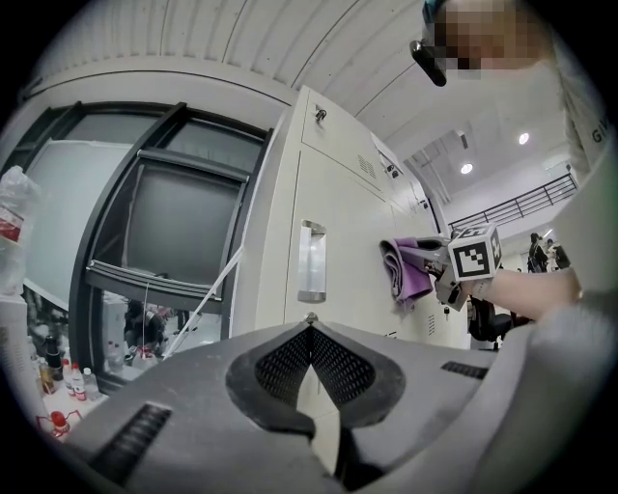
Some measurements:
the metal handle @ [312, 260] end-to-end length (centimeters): 11.1
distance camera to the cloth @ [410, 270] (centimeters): 27.2
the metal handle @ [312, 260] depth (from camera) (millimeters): 191
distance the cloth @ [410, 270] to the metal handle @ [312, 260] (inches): 9.0
